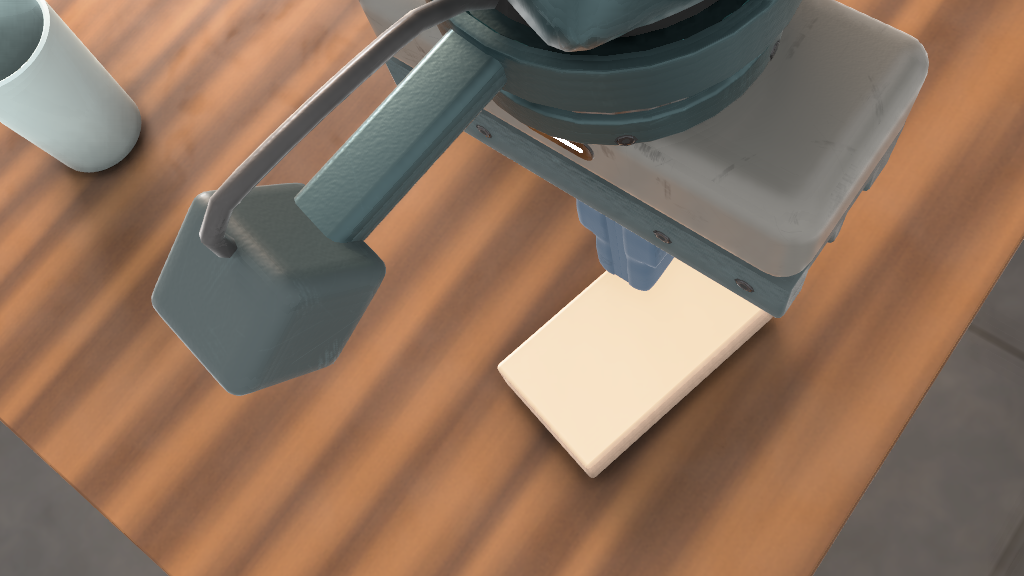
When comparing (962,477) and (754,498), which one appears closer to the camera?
(754,498)

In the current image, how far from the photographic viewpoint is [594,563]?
391 millimetres

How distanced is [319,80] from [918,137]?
0.999 feet

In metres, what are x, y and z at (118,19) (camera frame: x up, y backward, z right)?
(0.156, -0.535, -0.228)

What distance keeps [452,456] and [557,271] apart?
9.9 centimetres

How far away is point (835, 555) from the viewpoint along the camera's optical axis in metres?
1.071

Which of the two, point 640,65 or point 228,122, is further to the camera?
point 228,122

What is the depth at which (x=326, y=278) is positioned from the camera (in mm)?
136

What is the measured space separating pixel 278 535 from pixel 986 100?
0.385 meters

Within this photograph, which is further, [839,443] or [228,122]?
[228,122]

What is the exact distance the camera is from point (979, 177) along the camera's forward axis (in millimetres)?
422

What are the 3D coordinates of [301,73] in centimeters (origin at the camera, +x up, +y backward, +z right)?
(11.7, -50.1, -11.4)

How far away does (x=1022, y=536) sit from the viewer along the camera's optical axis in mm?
1047

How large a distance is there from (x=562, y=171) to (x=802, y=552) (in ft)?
0.797

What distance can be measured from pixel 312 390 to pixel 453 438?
0.240ft

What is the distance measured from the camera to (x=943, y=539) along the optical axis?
3.474 ft

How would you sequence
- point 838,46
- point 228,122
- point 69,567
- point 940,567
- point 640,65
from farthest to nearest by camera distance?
point 69,567
point 940,567
point 228,122
point 838,46
point 640,65

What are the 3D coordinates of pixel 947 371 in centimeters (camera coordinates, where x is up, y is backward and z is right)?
(-10.2, -112.2, 52.9)

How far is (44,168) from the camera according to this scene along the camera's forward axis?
0.507 metres

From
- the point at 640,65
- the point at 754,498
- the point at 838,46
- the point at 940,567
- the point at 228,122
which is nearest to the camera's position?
the point at 640,65

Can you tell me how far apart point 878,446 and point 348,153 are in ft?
1.032

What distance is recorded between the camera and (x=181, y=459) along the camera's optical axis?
43.6cm

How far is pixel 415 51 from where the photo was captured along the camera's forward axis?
0.661 feet
